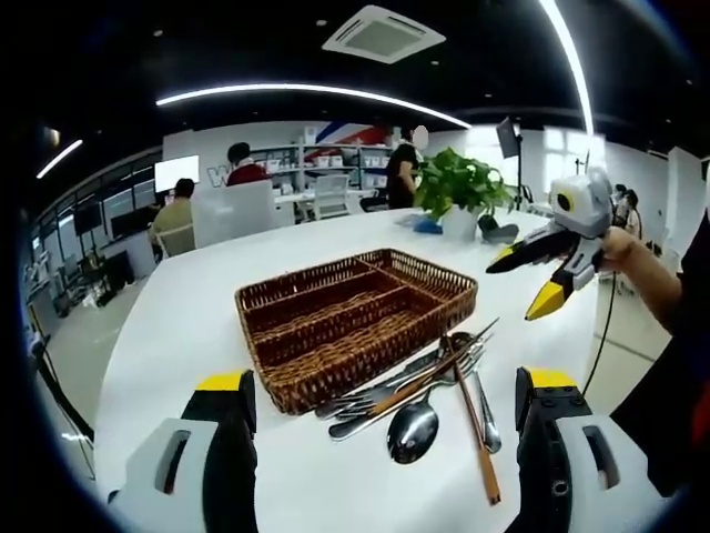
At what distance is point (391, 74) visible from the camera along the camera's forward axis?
104.64 inches

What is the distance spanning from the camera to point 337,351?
0.298 metres

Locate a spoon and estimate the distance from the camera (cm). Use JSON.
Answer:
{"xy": [413, 431], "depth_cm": 18.0}

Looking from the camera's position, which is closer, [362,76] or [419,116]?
[362,76]

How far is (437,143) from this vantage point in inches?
185.78

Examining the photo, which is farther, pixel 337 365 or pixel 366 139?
pixel 366 139

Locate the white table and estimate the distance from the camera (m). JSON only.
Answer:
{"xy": [176, 332], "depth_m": 0.308}

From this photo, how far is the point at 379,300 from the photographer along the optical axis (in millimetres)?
349

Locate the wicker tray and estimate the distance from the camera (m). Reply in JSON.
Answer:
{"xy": [355, 315], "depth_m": 0.328}

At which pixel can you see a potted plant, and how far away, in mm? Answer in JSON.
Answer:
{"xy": [460, 194], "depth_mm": 687}

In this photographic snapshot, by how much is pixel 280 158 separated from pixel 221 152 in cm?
115.7

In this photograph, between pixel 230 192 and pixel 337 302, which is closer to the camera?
pixel 337 302

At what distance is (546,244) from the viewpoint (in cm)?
24.2

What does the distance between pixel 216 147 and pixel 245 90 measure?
1186 millimetres

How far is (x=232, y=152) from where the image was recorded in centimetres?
167.8

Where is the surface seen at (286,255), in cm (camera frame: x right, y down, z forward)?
(-26.2, -5.0, 68.3)

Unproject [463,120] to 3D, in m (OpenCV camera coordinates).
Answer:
(1.915, -3.203, 3.939)

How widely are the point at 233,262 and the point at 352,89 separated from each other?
3.731 metres

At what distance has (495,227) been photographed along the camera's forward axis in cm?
76.8

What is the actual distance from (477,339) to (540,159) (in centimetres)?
474.3

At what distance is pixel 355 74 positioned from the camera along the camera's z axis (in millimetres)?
2622
